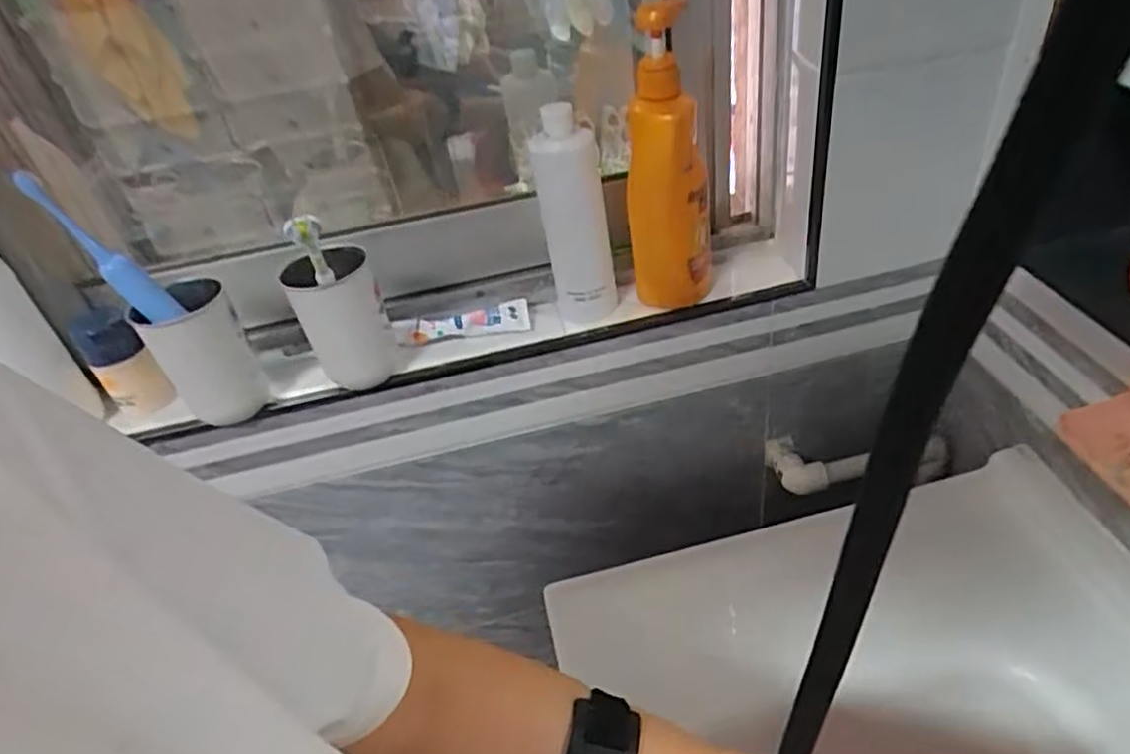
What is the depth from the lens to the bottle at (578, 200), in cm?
71.3
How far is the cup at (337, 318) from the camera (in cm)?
65.7
